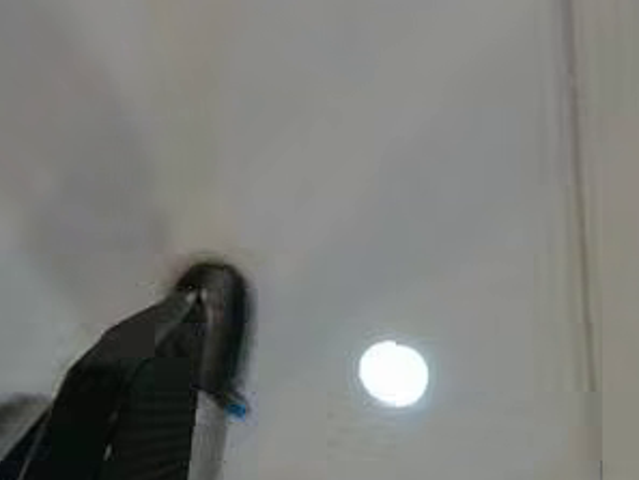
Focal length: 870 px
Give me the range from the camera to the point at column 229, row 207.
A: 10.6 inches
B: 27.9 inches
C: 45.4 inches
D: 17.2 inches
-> B
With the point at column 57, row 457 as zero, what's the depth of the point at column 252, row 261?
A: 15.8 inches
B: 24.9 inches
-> B
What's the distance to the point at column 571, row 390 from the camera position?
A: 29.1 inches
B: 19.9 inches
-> A
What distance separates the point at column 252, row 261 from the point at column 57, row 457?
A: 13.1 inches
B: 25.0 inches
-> B
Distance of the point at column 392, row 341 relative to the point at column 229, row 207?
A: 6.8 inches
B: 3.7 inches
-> A
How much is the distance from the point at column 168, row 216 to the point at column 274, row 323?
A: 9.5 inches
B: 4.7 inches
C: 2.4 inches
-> B
